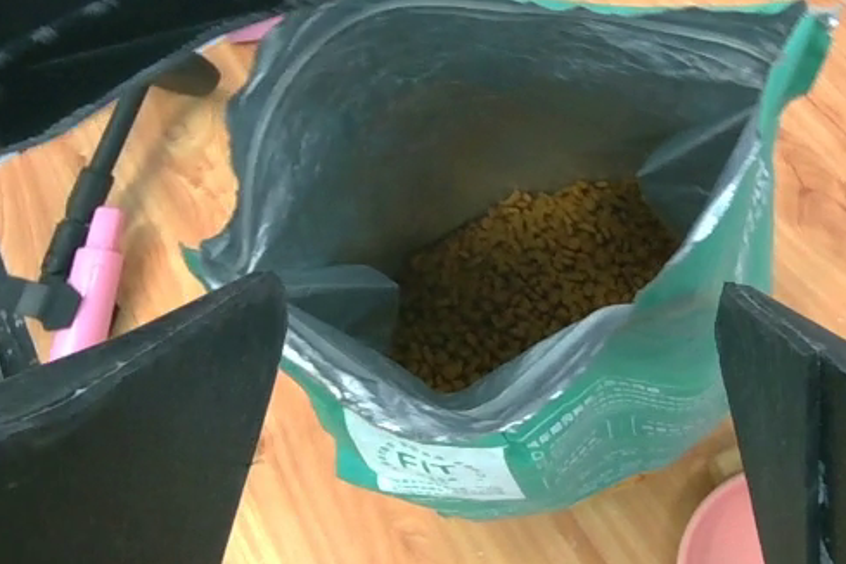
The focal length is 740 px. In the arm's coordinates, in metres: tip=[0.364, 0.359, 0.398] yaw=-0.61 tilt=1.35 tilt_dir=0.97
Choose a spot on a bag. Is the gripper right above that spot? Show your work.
Bag: at (440, 94)
Going straight down, the gripper lands at: (560, 498)
Error right in the picture ~ -0.025 m
Error up in the picture ~ 0.088 m
Picture right, in the arm's axes = (cos(yaw), sin(yaw)) = (cos(-0.61), sin(-0.61)) = (0.820, -0.573)
Picture up, in the arm's axes = (-sin(yaw), cos(yaw)) = (0.573, 0.820)
Move = error right * picture right + error up * picture up = -0.025 * (0.820, -0.573) + 0.088 * (0.573, 0.820) = (0.030, 0.086) m
New position = tip + move = (0.364, 0.359) + (0.030, 0.086) = (0.394, 0.445) m
Length of the move = sqrt(0.030**2 + 0.086**2) = 0.091 m
Lined up (within 0.02 m)? 0.091 >= 0.02, so no
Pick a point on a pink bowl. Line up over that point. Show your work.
Pink bowl: at (720, 557)
Going straight down, the gripper lands at: (560, 498)
Error right in the picture ~ 0.095 m
Error up in the picture ~ -0.037 m
Picture right, in the arm's axes = (cos(yaw), sin(yaw)) = (cos(-0.61), sin(-0.61)) = (0.820, -0.573)
Picture up, in the arm's axes = (-sin(yaw), cos(yaw)) = (0.573, 0.820)
Move = error right * picture right + error up * picture up = 0.095 * (0.820, -0.573) + (-0.037) * (0.573, 0.820) = (0.057, -0.085) m
New position = tip + move = (0.364, 0.359) + (0.057, -0.085) = (0.421, 0.274) m
Length of the move = sqrt(0.057**2 + (-0.085)**2) = 0.102 m
Lined up before the move (within 0.02 m)? 0.102 >= 0.02, so no
